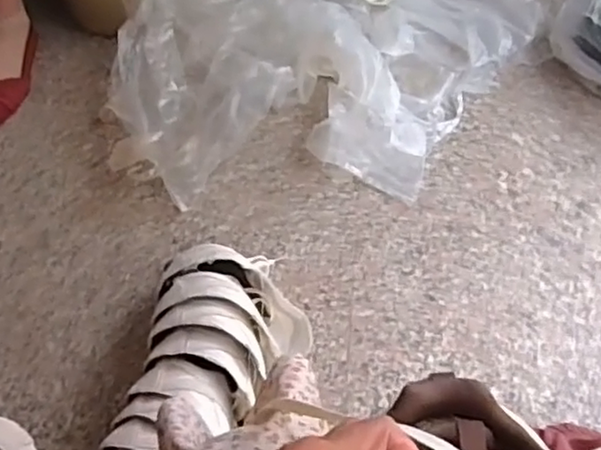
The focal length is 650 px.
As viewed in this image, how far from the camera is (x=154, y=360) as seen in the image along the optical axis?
0.779 metres

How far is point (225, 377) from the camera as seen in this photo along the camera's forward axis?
0.747 m

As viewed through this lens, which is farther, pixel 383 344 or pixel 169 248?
pixel 169 248

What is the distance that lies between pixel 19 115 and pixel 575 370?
3.130 ft

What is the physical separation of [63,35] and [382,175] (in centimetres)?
67.0

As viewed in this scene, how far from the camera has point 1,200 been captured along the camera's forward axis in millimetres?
1048

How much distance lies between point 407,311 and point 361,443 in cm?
55.0

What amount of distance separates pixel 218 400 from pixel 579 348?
0.461 m

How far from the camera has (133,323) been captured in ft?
3.042

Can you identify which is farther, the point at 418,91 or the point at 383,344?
the point at 418,91

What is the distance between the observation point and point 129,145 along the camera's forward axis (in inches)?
41.05

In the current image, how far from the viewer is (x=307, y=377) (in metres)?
0.500

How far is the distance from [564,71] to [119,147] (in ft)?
2.436

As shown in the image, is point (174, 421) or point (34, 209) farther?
point (34, 209)

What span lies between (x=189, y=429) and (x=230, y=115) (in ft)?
2.053

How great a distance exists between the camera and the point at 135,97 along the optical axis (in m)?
1.080

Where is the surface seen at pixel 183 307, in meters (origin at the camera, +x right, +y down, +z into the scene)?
(-0.138, 0.097, 0.787)

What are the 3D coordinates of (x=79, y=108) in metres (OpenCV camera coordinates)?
(-0.376, -0.199, 1.141)

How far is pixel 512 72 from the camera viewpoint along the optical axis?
3.551ft

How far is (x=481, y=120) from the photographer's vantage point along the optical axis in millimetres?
1026

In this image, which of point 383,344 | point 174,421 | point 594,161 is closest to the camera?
point 174,421

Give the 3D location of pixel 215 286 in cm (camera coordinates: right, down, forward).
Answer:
(-10.5, 7.7, 82.0)

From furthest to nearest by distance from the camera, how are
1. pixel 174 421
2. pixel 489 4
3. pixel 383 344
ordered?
pixel 489 4, pixel 383 344, pixel 174 421
